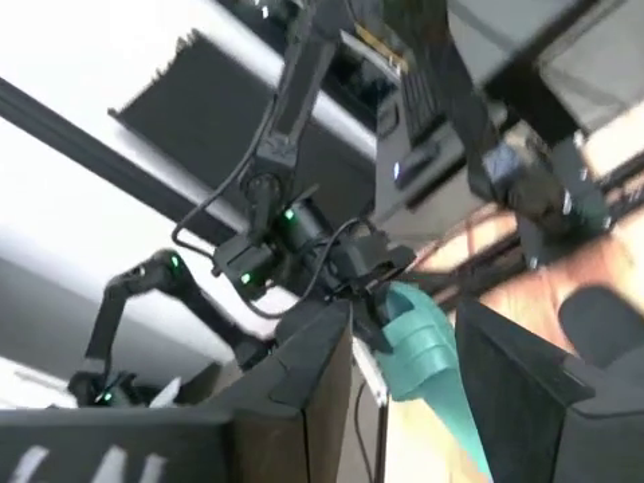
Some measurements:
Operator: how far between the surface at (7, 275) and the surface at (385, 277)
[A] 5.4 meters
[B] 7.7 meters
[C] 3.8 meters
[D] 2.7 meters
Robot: [C]
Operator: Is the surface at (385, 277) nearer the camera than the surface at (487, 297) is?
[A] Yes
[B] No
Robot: [A]
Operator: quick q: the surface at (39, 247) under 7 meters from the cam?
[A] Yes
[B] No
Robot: [A]
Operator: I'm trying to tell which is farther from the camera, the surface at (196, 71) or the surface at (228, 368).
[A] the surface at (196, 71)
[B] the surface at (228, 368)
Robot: [B]
